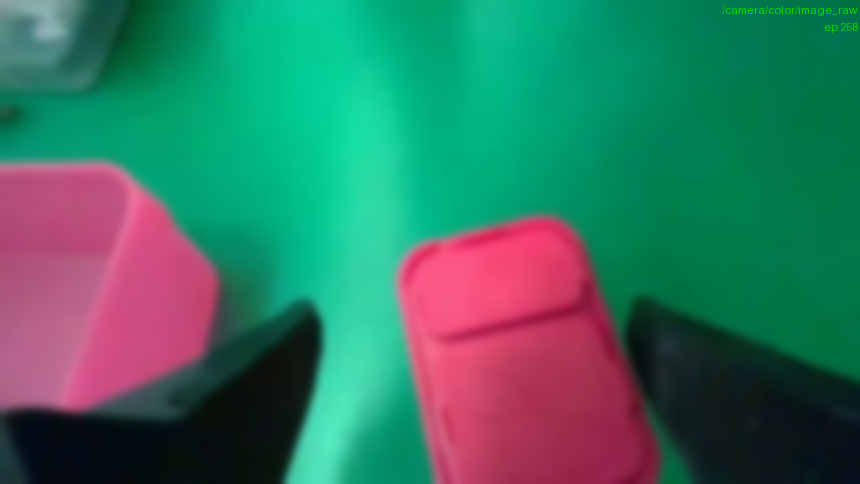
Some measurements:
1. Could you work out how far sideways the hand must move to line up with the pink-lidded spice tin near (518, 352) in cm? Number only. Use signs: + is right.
+1.0
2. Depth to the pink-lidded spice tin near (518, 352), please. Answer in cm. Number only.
10.3
